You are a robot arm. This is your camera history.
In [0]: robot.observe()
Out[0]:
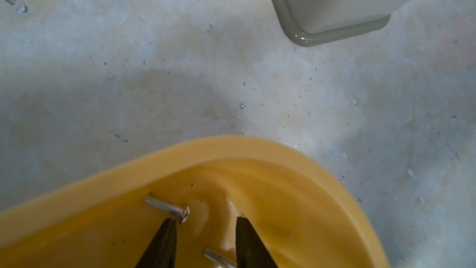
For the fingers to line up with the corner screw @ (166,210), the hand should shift 2.5 centimetres left.
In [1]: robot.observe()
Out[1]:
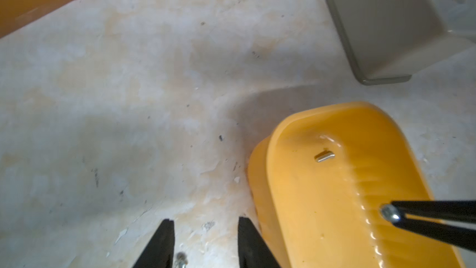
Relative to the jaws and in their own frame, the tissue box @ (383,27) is 23.4 centimetres right, 8.0 centimetres up and 21.8 centimetres forward.
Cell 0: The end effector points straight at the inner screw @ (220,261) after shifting 0.3 centimetres right and 1.9 centimetres down.
